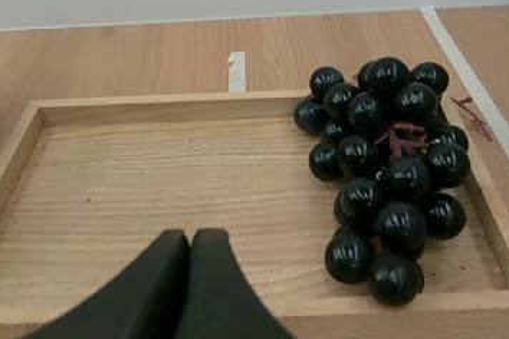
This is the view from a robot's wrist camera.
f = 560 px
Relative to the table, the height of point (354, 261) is 3.6 cm.
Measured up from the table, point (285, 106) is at 1.7 cm.
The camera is 21.9 cm above the table.
